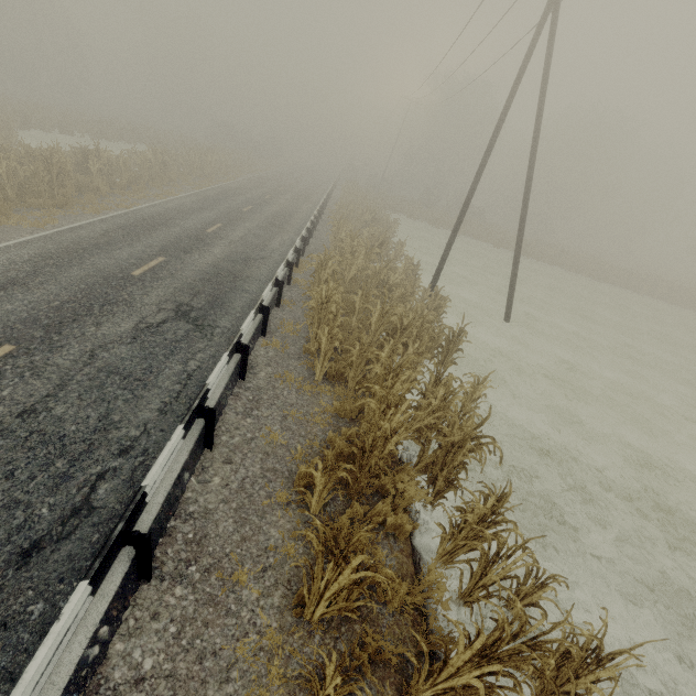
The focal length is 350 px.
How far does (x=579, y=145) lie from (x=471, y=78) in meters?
16.4

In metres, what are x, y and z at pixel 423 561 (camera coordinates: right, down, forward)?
(1.16, 3.28, 5.43)

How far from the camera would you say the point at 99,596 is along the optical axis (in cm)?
369

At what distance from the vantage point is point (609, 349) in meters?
18.0

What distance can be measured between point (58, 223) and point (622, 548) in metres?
18.6

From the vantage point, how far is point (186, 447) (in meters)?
5.54

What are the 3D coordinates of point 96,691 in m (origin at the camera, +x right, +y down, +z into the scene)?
(-2.29, 3.12, 3.20)

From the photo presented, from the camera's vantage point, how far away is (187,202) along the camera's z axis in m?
18.8

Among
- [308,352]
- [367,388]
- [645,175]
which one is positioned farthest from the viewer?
[645,175]

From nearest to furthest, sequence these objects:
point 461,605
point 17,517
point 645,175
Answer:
point 17,517, point 461,605, point 645,175

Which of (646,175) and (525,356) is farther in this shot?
(646,175)

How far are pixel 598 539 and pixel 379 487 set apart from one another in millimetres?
4828

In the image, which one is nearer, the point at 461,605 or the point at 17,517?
the point at 17,517

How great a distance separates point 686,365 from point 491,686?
2294cm

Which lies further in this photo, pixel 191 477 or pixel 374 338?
pixel 374 338

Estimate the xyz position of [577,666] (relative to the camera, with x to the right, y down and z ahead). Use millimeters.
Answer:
(2447, 3400, 3771)

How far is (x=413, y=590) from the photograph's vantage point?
438cm

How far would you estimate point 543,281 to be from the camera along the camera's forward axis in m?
30.1

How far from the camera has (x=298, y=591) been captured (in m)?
4.12
